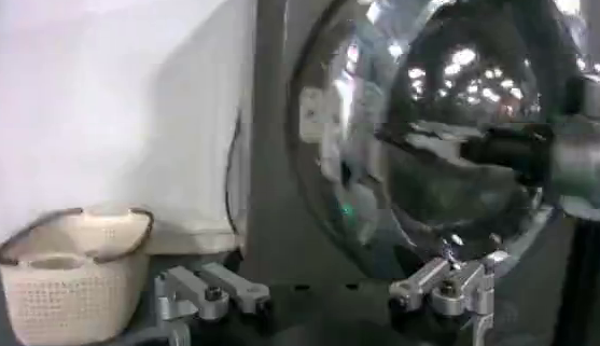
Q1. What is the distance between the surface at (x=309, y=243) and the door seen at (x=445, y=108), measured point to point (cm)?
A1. 33.9 cm

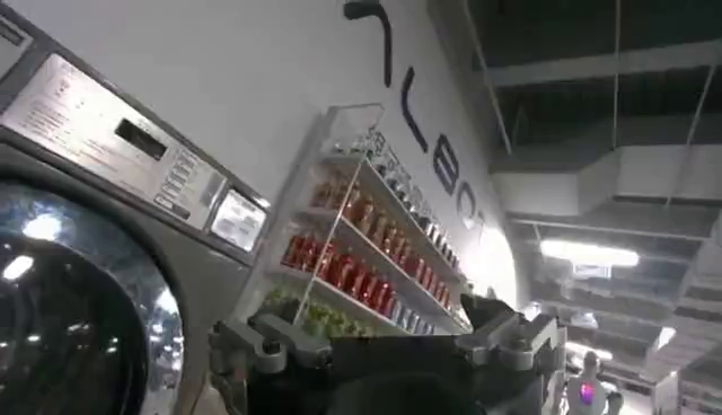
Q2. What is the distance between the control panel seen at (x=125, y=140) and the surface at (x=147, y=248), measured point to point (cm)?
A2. 16.8 cm

